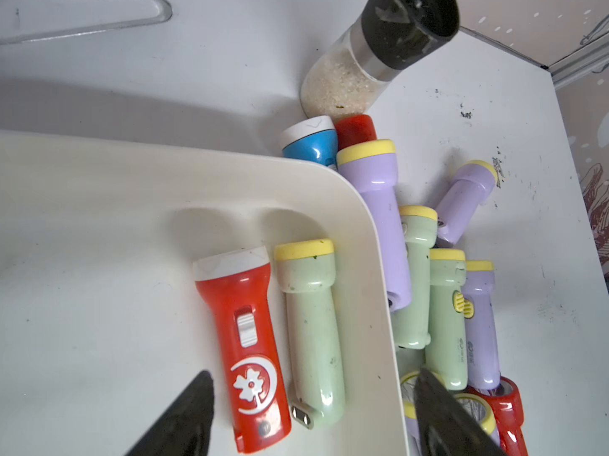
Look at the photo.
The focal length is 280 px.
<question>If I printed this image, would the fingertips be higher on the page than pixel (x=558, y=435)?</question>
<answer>yes</answer>
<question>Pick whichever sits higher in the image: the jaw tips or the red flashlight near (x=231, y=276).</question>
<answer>the red flashlight near (x=231, y=276)</answer>
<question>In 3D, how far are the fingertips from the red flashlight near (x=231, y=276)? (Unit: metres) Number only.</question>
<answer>0.088</answer>
